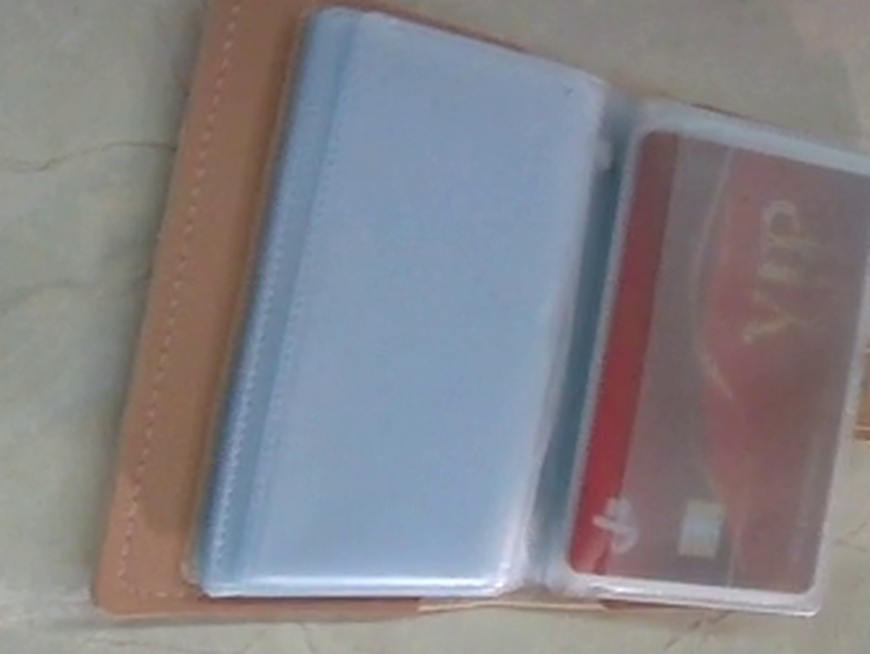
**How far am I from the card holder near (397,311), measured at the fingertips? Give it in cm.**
8.1 centimeters.

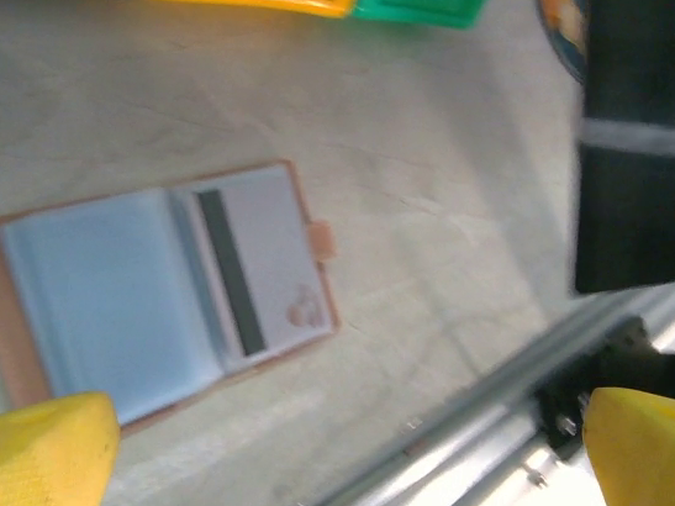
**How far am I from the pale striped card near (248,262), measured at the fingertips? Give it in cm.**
16.3 centimeters.

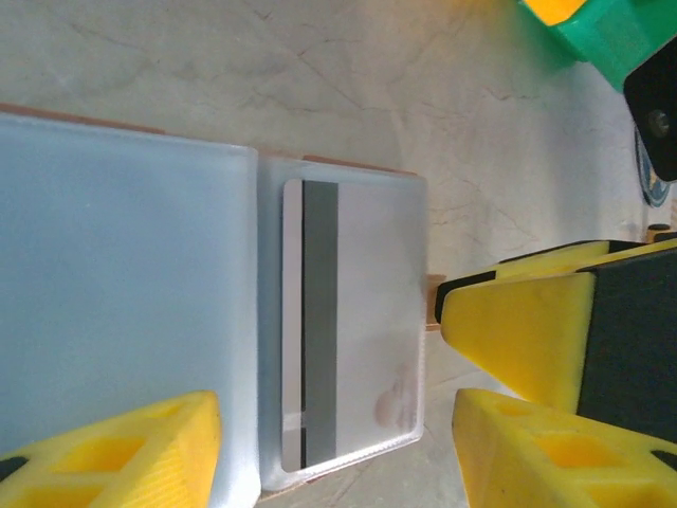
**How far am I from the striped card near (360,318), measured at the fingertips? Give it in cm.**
4.3 centimeters.

